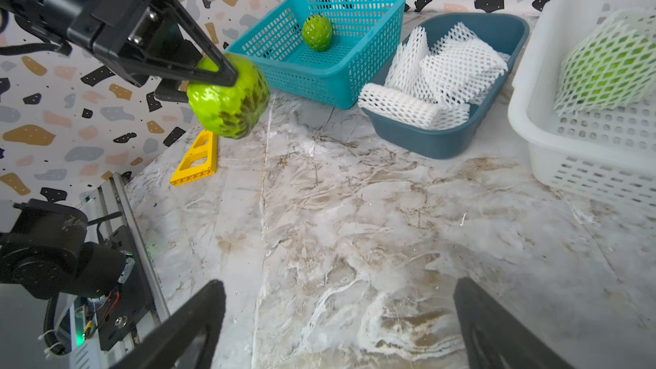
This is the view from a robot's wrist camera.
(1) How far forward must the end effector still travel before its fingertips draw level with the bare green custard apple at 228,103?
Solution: 0.144 m
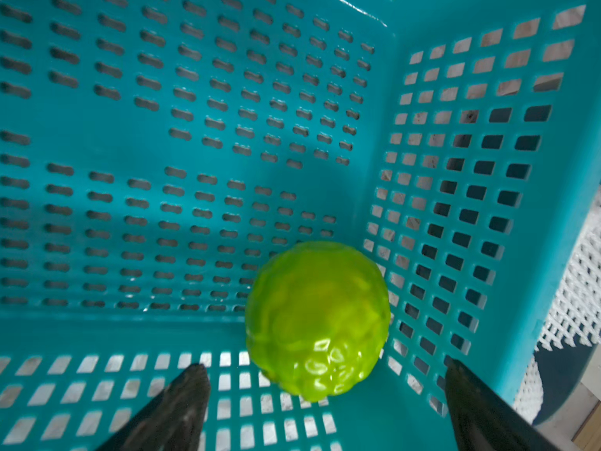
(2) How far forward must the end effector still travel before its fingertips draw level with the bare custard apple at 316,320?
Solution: 0.018 m
